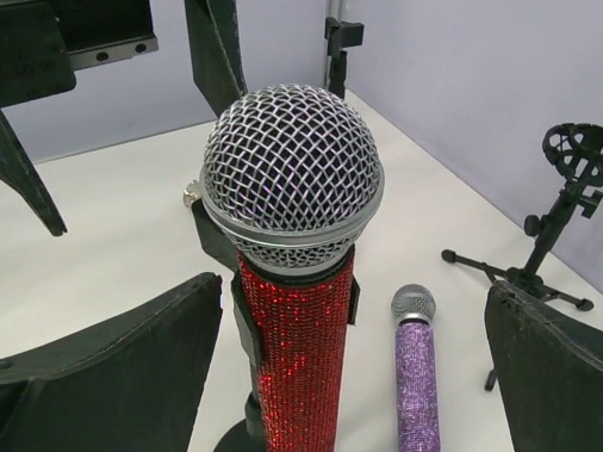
### If the robot pushed the purple microphone at (x=414, y=307) sideways toward the red glitter microphone at (x=292, y=173), would it push to the right or left, as seen by the camera?
Left

### Trimming the image upward from its lower edge, which of the purple microphone at (x=414, y=307) or the red glitter microphone at (x=292, y=173) is the last to be trimmed off?
The red glitter microphone

### If this photo were converted to a disparity image with closer points shown lighter, which would be lighter, the purple microphone at (x=414, y=307) or the red glitter microphone at (x=292, y=173)?
The red glitter microphone

### Starting at the purple microphone at (x=414, y=307) in the picture, which direction, right or left, leads horizontally to the red glitter microphone at (x=292, y=173)?
Left

### Would taping a card over the right half of the image leave the tripod stand at (x=589, y=155) mostly uncovered?
No

